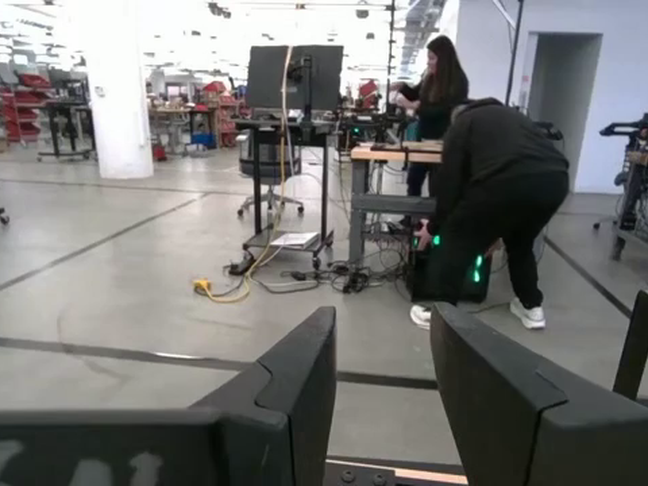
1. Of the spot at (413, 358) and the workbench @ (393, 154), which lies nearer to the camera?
the spot at (413, 358)
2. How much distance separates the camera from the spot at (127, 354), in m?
2.04 m
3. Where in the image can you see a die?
No die in view, so I can't say.
